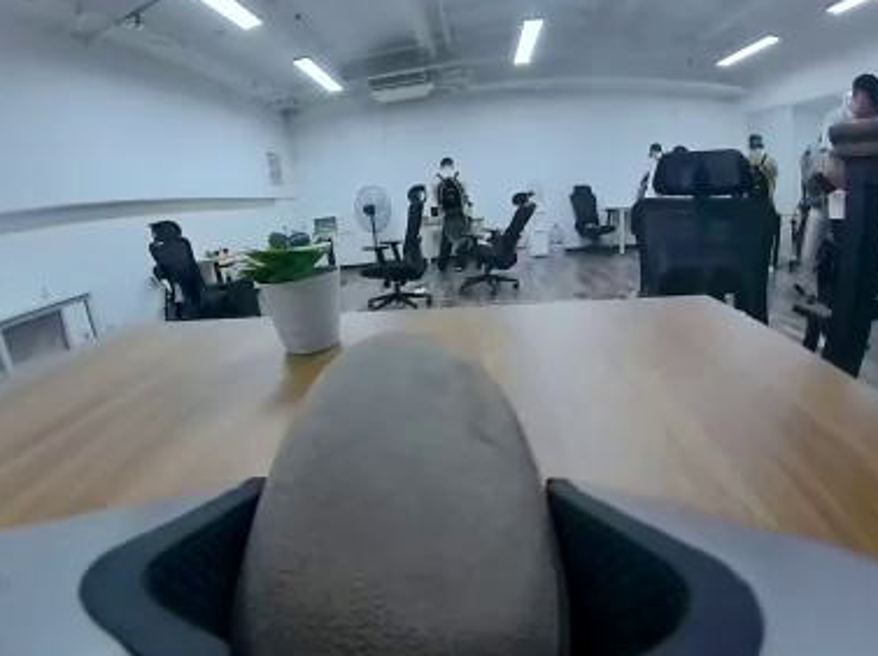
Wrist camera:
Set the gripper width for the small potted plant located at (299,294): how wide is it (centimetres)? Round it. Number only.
10
